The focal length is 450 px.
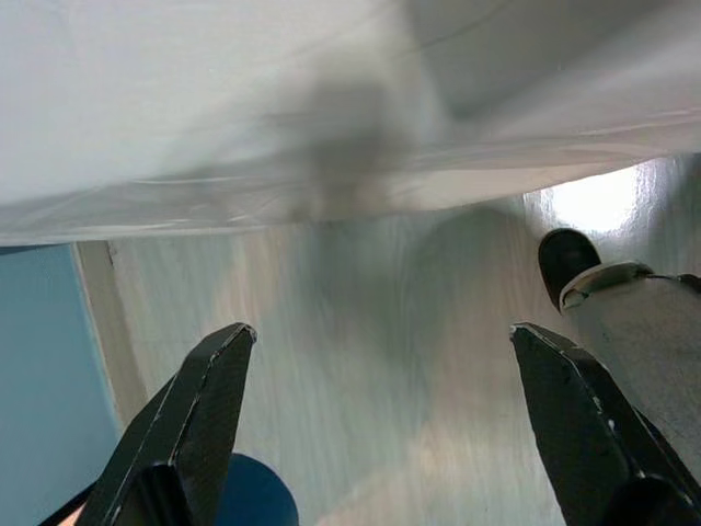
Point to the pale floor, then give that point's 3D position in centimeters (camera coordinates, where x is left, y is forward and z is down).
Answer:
(362,330), at (-1.1, 65.5, 10.0)

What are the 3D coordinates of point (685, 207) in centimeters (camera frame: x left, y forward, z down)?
(-38.5, 51.6, -6.3)

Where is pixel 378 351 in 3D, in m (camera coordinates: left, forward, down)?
(-0.035, 0.655, 0.131)

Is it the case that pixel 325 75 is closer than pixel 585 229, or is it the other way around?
pixel 325 75

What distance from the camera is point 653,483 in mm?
65

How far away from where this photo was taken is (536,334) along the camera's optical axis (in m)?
0.10

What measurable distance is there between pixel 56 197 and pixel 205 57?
0.402 feet

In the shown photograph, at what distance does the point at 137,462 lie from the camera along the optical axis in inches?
2.62

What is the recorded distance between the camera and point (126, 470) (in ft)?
0.22

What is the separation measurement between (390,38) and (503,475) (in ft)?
2.13

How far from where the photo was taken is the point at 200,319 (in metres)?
0.72

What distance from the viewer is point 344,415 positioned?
2.269 ft

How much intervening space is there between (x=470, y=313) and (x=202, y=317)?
42.1 centimetres

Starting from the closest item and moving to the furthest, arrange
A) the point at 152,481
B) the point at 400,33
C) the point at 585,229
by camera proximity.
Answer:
the point at 152,481
the point at 400,33
the point at 585,229

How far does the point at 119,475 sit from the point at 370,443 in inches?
26.57

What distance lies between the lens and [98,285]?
29.49 inches

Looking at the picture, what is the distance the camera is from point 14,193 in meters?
0.24

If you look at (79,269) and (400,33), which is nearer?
(400,33)
